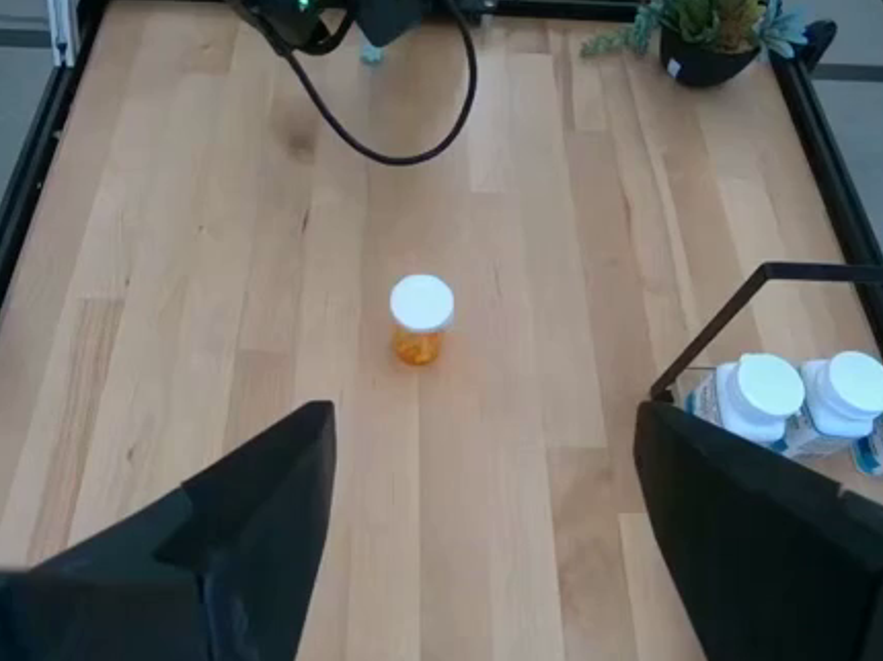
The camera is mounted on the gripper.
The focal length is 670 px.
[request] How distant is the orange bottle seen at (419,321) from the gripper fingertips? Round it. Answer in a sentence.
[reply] The gap between the jaw tips and the orange bottle seen at (419,321) is about 36 centimetres.
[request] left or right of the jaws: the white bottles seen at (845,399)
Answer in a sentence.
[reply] Relative to the end effector, the white bottles seen at (845,399) falls on the right.
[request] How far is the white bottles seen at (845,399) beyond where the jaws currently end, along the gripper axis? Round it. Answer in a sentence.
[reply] Only counting the approach direction, the white bottles seen at (845,399) are forward of the fingertip plane by 25 centimetres.
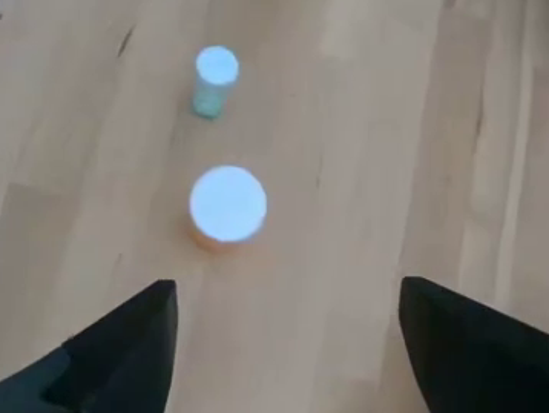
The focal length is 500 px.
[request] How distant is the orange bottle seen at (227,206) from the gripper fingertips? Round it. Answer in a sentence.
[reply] The gap between the jaw tips and the orange bottle seen at (227,206) is about 18 centimetres.
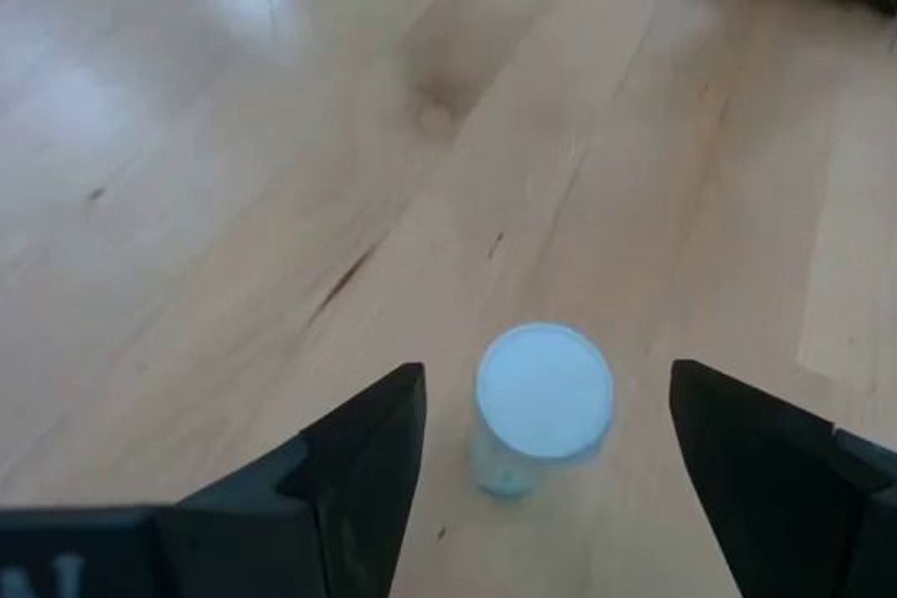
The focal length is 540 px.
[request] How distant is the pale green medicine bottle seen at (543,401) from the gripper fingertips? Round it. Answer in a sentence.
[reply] The gap between the jaw tips and the pale green medicine bottle seen at (543,401) is about 1 centimetre.
